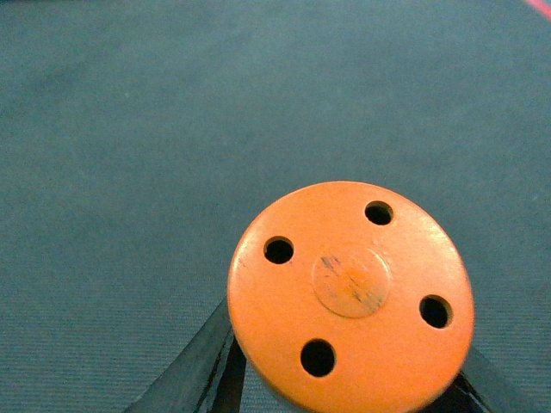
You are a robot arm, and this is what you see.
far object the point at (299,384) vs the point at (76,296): The point at (76,296).
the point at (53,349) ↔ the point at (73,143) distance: 25 centimetres.
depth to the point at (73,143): 39 centimetres.
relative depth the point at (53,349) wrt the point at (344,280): 16 centimetres.
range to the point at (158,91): 46 centimetres.
